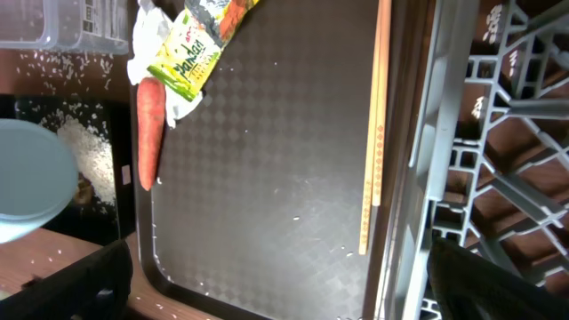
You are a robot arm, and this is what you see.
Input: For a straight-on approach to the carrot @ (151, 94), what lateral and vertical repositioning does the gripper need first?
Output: 141 millimeters left, 6 millimeters up
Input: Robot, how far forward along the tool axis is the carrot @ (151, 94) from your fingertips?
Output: 235 millimeters
